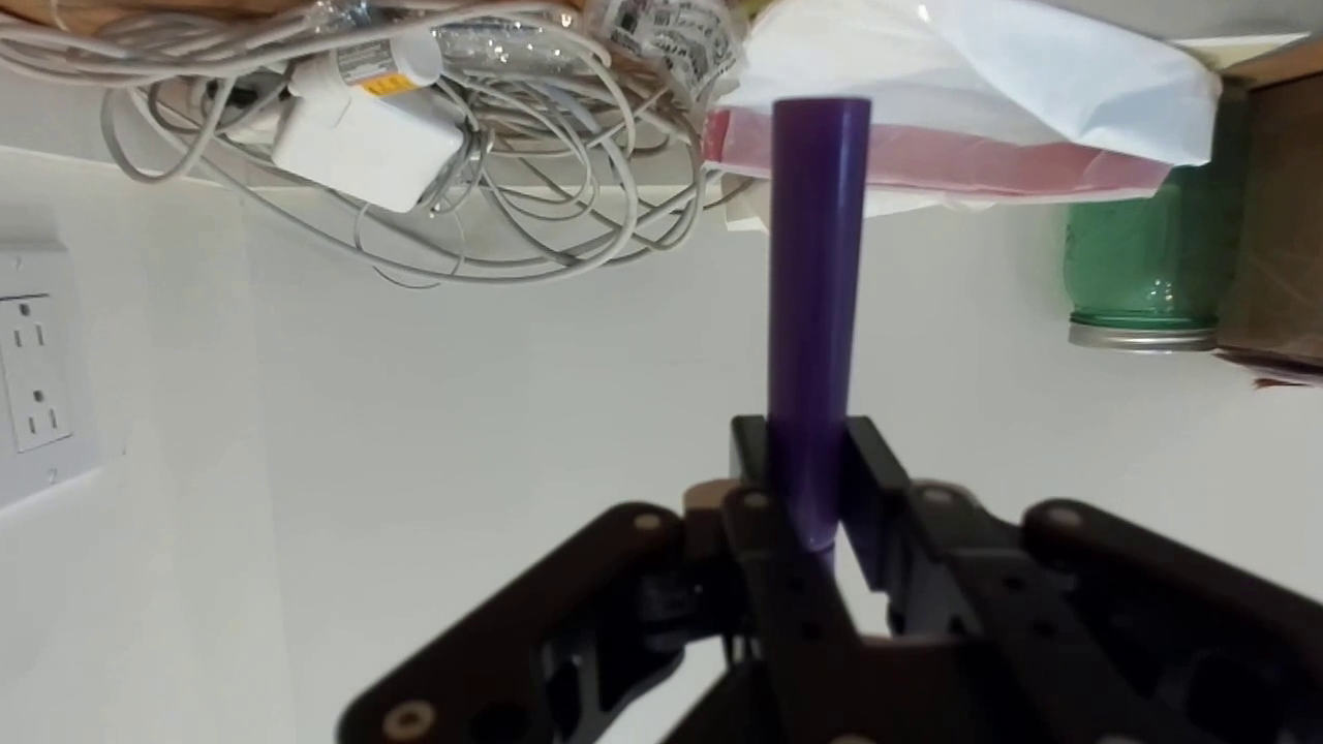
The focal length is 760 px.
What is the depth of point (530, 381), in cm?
55.3
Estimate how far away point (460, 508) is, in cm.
56.8
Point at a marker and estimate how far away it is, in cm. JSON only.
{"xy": [820, 279], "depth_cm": 13.9}
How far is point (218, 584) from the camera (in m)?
0.500
